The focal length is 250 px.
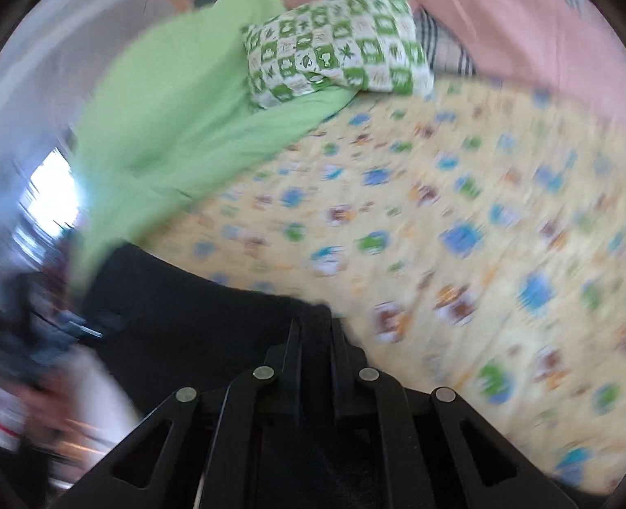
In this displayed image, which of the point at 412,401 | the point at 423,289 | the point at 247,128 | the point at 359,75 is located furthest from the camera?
the point at 247,128

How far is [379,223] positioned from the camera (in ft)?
0.74

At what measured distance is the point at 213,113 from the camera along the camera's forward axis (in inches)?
17.50

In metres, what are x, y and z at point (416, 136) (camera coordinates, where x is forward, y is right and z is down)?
(0.273, 0.130, -0.149)

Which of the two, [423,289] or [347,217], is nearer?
[423,289]

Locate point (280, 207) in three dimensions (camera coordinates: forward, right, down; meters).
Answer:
(0.287, -0.038, -0.055)

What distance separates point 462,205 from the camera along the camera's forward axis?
0.20 meters

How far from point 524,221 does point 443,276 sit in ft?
0.33

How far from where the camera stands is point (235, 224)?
28.7 centimetres

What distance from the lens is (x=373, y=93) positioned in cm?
37.8

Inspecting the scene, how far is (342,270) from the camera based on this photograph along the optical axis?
21.3 cm

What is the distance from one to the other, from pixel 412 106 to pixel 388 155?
131mm

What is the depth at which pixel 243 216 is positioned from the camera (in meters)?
0.29

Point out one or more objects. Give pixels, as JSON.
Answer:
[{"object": "pants", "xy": [202, 317]}]

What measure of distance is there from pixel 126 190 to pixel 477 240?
500 millimetres

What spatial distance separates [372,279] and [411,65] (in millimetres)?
353

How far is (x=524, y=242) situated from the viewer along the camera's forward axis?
154 millimetres

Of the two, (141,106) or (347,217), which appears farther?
(141,106)
